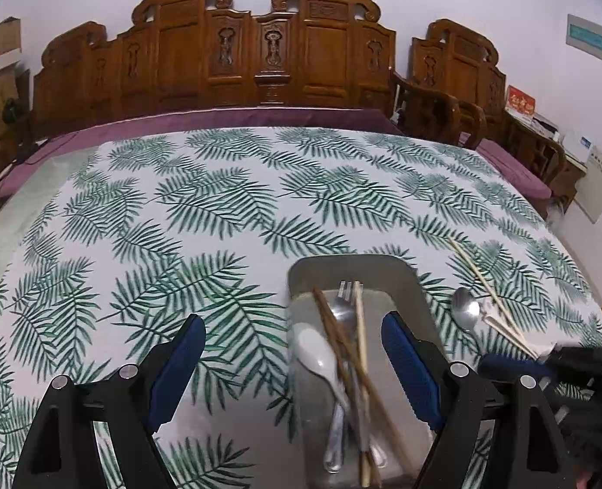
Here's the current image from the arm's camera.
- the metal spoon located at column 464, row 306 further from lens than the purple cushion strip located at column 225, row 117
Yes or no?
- No.
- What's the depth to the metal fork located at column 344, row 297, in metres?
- 0.265 metres.
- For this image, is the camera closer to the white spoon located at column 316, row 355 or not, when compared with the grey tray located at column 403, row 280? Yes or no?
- Yes.
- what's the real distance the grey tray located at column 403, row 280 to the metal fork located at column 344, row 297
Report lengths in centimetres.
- 6.2 centimetres.
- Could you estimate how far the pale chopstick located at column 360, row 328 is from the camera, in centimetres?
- 23.0 centimetres.
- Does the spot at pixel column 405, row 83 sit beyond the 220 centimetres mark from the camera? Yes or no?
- No.
